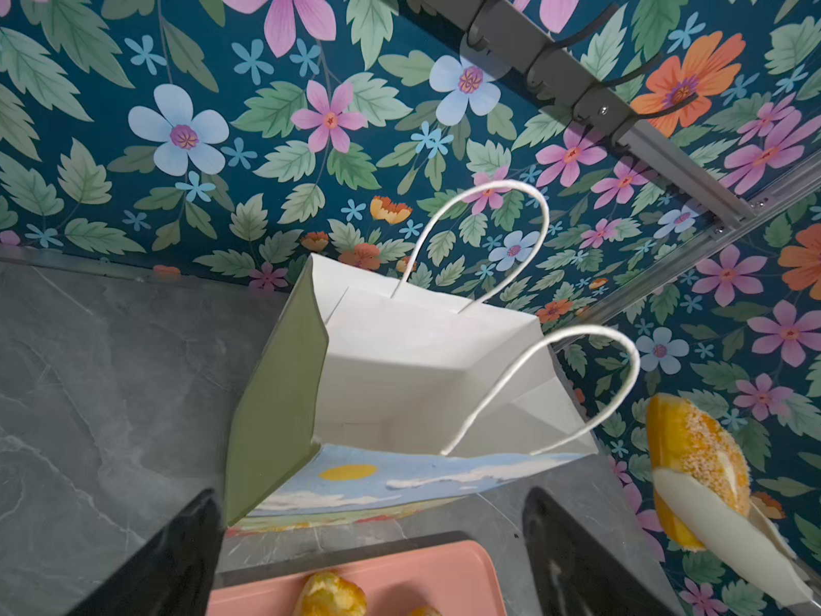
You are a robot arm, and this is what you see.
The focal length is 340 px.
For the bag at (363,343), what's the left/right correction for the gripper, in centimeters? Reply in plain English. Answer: It comes to 0.8 centimeters left.
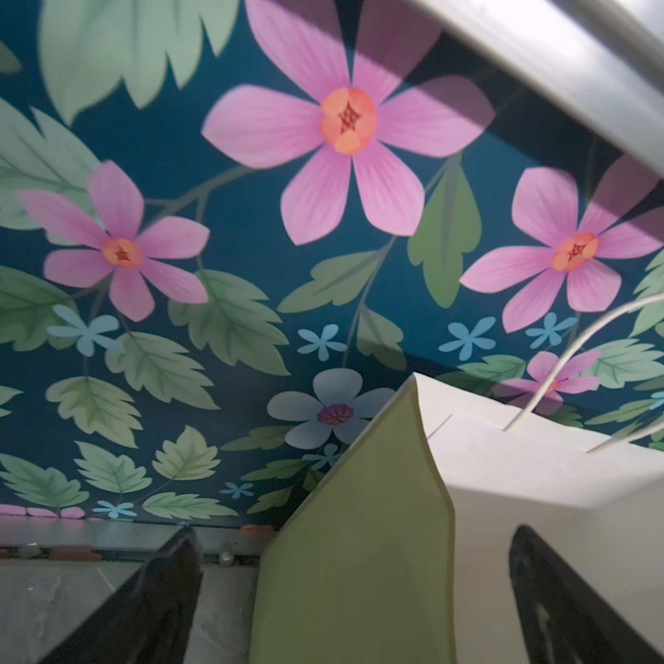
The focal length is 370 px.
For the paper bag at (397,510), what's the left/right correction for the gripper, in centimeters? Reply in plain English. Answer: It comes to 1.8 centimeters right.
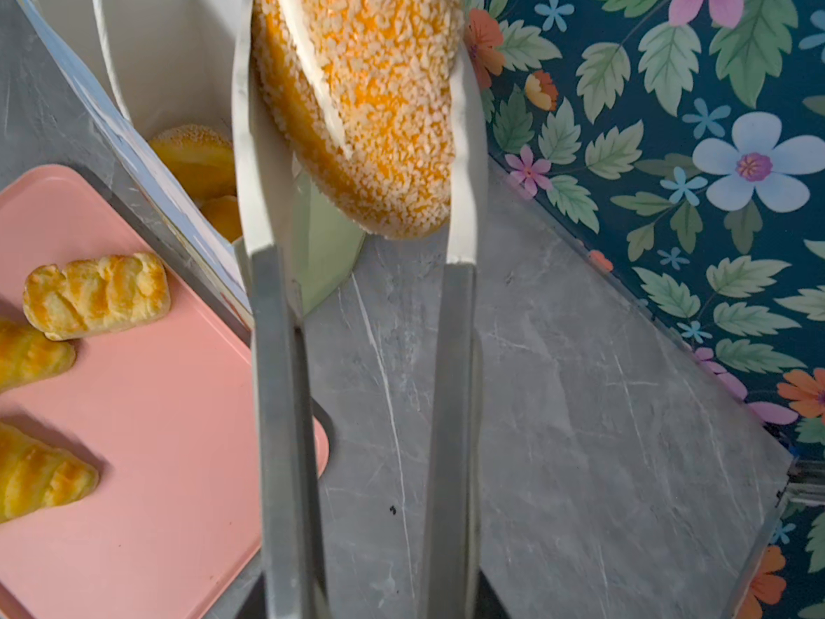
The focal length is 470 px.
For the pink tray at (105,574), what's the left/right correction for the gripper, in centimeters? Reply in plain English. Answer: It comes to 21.8 centimeters left.
